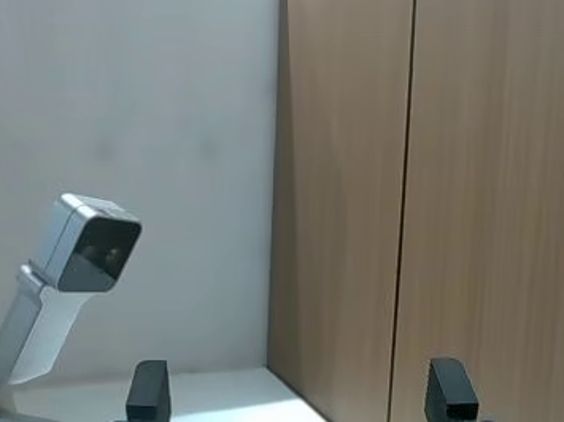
The estimated depth of pixel x=2, y=200 from the camera is 0.819 meters.
Checking pixel x=547, y=275 against pixel x=348, y=276, the one with less depth is pixel x=547, y=275.
Ranking pixel x=523, y=132 and pixel x=221, y=61 by depth, the farther comes out as pixel x=221, y=61.
When pixel x=83, y=10 and pixel x=512, y=398 are compared by camera distance, the farther is pixel x=83, y=10.
